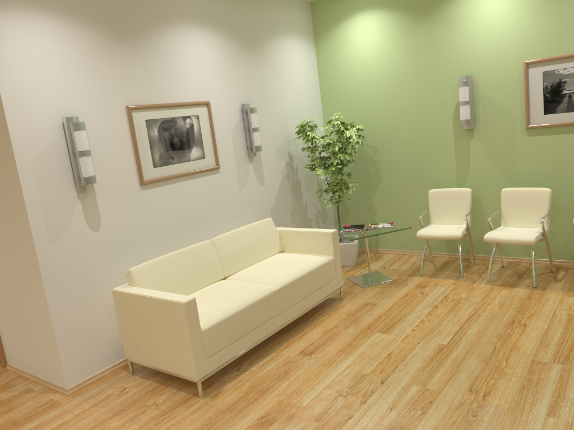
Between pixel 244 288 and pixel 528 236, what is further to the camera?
pixel 528 236

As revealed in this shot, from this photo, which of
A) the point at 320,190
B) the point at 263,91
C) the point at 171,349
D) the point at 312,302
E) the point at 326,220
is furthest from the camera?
the point at 326,220

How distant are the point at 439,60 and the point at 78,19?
3792mm

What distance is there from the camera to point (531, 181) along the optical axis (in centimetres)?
536

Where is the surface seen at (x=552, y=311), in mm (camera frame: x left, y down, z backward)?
(-2285, 831, -4270)

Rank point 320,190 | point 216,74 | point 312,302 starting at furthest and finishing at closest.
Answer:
point 320,190
point 216,74
point 312,302

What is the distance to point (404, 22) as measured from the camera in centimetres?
578

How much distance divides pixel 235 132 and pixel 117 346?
97.1 inches

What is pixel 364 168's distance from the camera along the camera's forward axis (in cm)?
652

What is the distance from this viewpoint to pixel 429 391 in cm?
333

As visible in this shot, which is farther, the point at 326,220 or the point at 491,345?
the point at 326,220

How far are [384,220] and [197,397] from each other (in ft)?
10.1

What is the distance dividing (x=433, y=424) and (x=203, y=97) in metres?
3.59

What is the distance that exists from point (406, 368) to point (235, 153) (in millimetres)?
2861

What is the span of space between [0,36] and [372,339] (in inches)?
143

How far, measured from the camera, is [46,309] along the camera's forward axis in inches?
149

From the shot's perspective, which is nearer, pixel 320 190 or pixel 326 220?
pixel 320 190

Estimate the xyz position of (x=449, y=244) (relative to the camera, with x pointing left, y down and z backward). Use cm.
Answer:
(-198, 36, -607)

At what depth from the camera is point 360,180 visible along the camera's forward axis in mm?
6596

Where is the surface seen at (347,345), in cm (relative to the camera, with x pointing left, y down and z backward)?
(-50, 109, -412)

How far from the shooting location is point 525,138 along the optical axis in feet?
17.4

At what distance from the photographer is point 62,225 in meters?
3.84

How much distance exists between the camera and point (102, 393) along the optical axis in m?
3.85
